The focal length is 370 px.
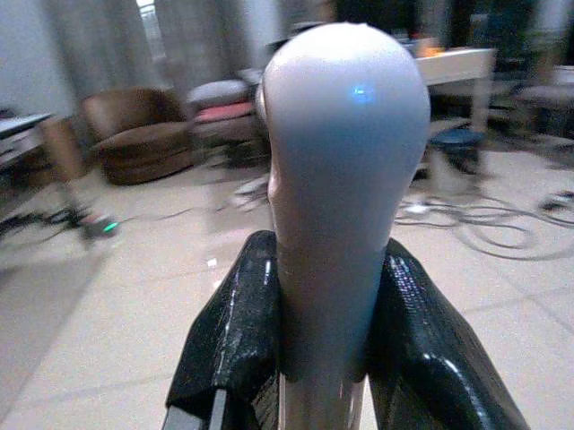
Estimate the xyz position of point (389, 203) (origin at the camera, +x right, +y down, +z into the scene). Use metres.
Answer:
(0.016, -0.002, 0.059)

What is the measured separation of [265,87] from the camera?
6.3 centimetres

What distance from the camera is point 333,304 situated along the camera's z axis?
6.4cm

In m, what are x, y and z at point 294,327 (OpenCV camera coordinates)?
(0.001, 0.021, 0.070)

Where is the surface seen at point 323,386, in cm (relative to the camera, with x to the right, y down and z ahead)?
(0.7, 3.5, 7.6)

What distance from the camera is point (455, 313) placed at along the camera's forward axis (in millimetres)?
64

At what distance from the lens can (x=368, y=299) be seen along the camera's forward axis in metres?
0.07

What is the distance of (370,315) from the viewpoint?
70 mm

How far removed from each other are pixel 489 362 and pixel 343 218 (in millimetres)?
33

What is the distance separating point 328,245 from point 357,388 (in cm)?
4.2

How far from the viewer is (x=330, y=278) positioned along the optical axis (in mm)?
62

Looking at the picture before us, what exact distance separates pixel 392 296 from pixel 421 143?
0.092ft

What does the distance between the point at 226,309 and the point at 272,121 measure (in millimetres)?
32

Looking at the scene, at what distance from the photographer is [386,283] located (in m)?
0.07

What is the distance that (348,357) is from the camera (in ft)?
0.24

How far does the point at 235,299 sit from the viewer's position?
0.201 feet
